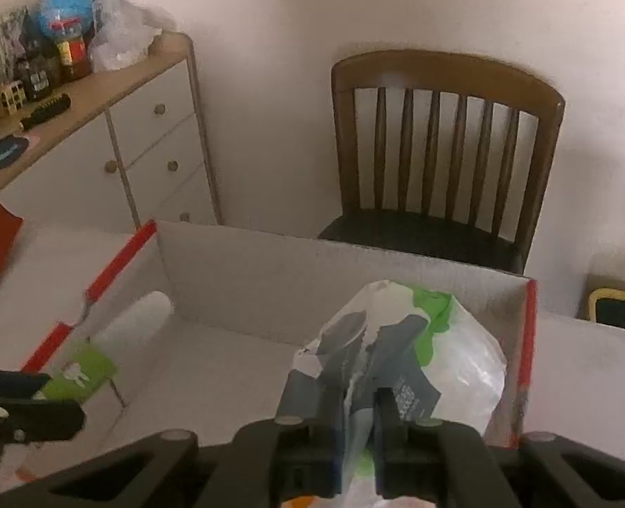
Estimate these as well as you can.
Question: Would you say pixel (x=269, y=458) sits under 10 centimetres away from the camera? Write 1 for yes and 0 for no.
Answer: 1

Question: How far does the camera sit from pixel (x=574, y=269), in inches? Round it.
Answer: That's 44 inches.

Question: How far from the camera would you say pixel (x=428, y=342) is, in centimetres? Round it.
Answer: 15 centimetres or so.

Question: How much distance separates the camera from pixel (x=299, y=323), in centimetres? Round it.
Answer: Pixel (x=299, y=323) sits about 39 centimetres away.

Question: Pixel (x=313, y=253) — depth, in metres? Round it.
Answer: 0.34 metres or so.

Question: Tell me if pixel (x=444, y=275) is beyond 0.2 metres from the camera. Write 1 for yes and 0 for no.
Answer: 1

